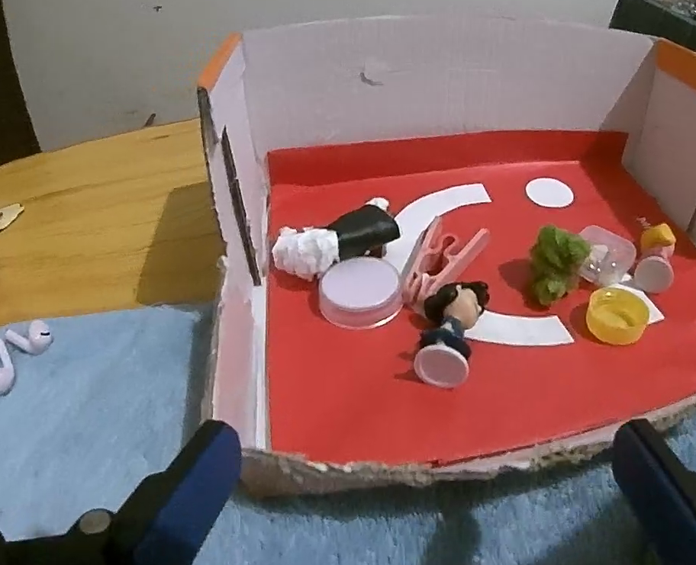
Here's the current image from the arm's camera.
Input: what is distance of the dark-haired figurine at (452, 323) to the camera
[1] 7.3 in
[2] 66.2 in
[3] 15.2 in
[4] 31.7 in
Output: [1]
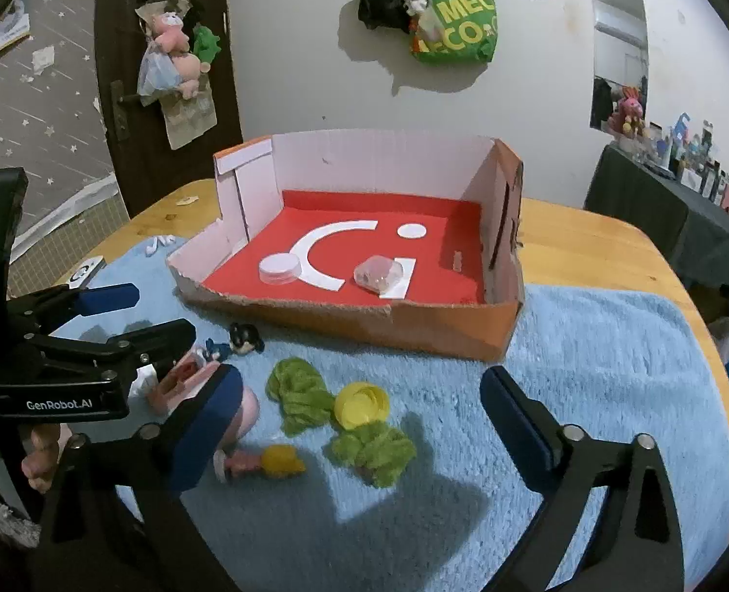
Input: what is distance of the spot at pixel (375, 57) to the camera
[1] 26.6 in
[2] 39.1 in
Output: [2]
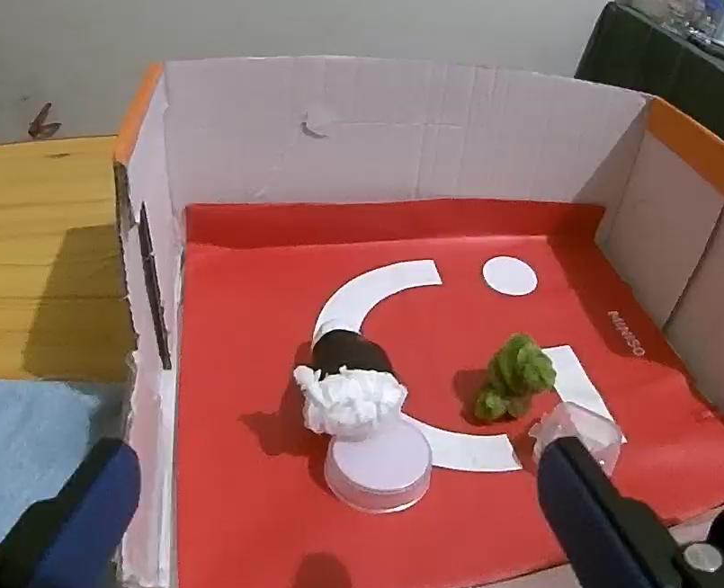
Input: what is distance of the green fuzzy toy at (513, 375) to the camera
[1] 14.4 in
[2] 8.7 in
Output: [2]
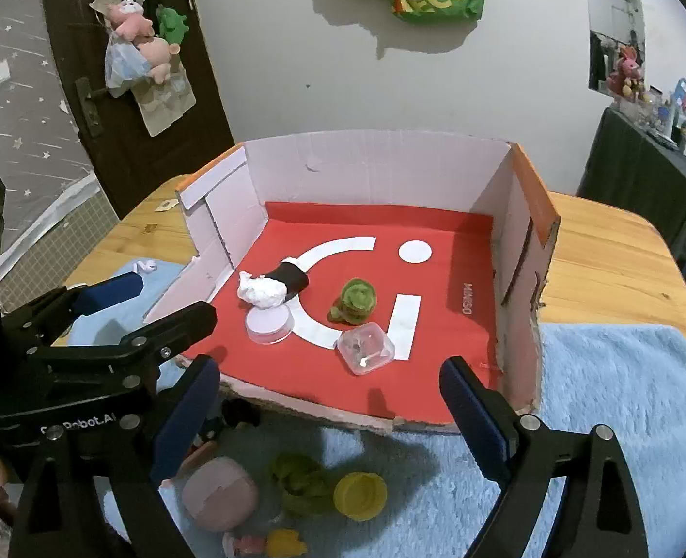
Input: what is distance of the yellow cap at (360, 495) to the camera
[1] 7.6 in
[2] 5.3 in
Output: [2]
